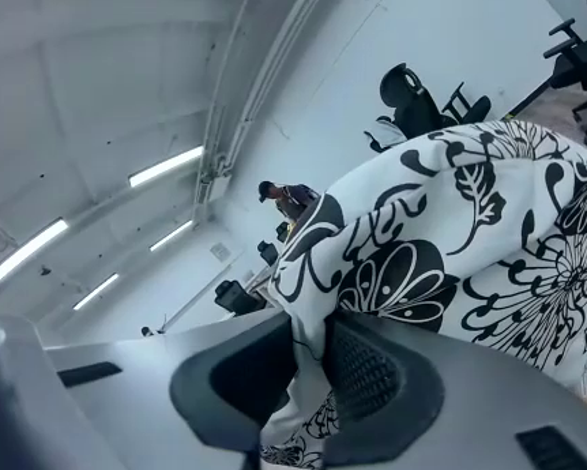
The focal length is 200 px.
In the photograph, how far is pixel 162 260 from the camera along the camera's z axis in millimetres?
5514

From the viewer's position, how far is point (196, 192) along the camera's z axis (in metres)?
4.51

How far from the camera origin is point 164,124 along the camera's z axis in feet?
9.79

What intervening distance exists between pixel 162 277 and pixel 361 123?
609.4cm

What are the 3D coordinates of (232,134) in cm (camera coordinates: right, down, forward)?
(-124.6, -196.7, 372.3)

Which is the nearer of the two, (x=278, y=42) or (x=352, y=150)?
(x=278, y=42)

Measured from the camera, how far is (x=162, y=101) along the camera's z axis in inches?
102.83

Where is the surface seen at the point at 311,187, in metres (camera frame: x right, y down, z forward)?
(0.338, -0.919, 3.886)

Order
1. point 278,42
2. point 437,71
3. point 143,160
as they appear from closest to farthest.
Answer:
point 437,71 → point 278,42 → point 143,160

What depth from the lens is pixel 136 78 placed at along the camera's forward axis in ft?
6.51

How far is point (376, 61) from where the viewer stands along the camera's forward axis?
197.4 centimetres

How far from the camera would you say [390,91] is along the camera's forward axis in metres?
0.80

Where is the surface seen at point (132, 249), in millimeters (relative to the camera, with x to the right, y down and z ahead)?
(-4117, 492, 4671)

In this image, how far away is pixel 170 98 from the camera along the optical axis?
267.6 cm

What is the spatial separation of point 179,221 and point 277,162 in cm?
330.7

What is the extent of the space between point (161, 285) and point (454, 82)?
7353 mm

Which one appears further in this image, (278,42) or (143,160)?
(143,160)

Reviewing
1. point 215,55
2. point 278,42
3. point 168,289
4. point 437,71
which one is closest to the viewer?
point 437,71

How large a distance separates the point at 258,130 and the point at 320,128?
4.841 ft

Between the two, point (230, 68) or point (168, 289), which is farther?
point (168, 289)

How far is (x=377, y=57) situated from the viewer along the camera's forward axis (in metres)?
1.93

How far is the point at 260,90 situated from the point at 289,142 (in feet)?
3.60

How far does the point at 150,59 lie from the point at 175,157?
146.9 centimetres
